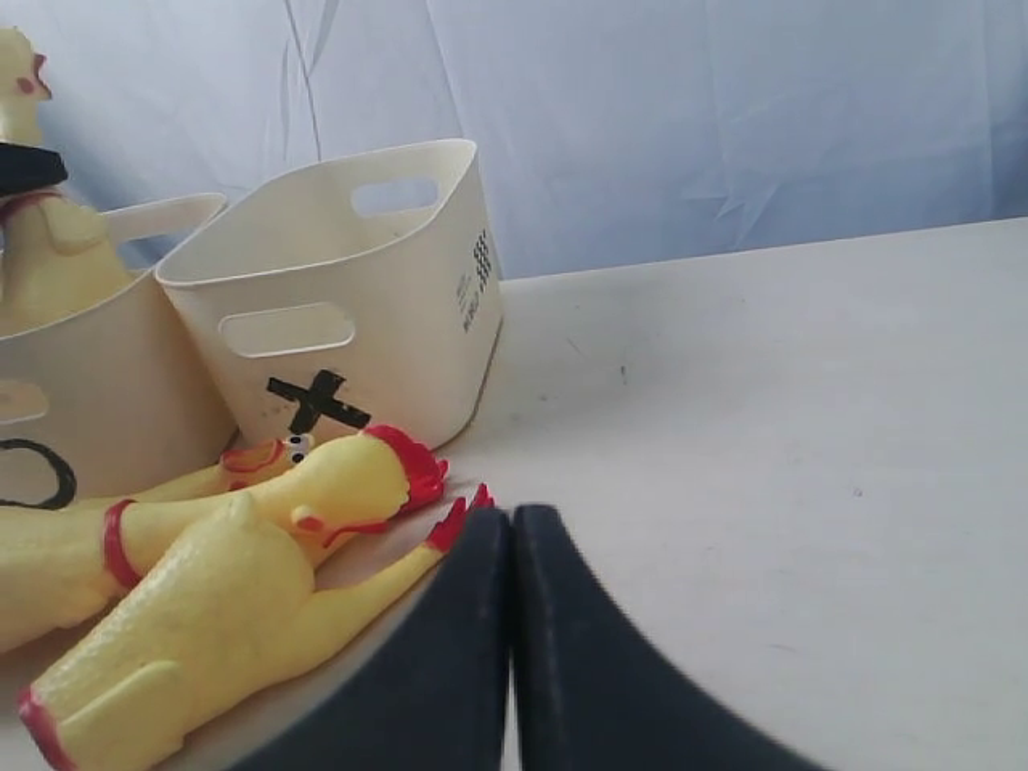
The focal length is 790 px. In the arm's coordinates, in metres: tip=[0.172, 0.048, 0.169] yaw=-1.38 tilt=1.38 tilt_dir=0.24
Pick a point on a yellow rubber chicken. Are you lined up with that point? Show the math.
Yellow rubber chicken: at (230, 619)
Where the gripper would land if it went straight down: below the image
Offset right in the image: about -0.155 m
Offset up in the image: about 0.145 m
Image right, in the arm's axes = (cos(yaw), sin(yaw)) = (cos(-1.38), sin(-1.38)) = (0.190, -0.982)
Image up, in the arm's axes = (-sin(yaw), cos(yaw)) = (0.982, 0.190)
Move = offset right * image right + offset up * image up = -0.155 * (0.190, -0.982) + 0.145 * (0.982, 0.190) = (0.113, 0.180) m
New position = tip + move = (0.172, 0.048) + (0.113, 0.180) = (0.285, 0.228) m
Length of the move = sqrt(0.113^2 + 0.180^2) = 0.213 m
Lined up (within 0.02 m)? 0.213 >= 0.02, so no
